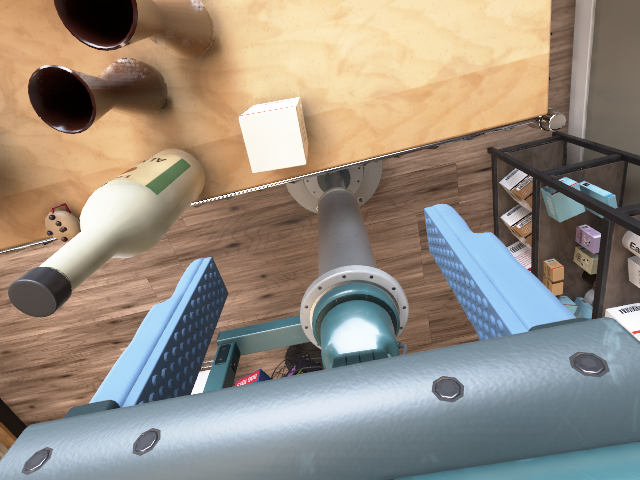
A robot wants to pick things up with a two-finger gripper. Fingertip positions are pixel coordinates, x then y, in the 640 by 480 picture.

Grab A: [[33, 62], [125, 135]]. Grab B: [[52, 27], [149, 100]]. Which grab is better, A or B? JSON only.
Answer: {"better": "A", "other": "slips"}

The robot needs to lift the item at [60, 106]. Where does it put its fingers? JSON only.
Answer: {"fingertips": [[67, 48], [104, 139]]}

